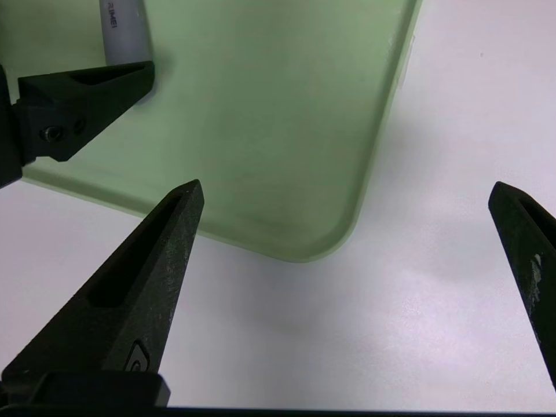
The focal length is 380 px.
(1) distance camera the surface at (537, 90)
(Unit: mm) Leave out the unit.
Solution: 194
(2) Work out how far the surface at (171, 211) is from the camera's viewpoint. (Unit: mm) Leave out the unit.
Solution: 104
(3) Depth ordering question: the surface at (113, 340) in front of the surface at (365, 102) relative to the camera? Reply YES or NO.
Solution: YES
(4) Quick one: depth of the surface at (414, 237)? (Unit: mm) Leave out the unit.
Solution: 213
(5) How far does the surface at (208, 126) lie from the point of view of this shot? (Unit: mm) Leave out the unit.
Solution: 228
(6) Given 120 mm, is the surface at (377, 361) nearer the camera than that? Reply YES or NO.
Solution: NO
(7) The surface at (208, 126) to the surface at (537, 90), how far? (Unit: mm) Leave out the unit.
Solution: 187
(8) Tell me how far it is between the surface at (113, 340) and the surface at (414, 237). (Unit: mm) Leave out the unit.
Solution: 181
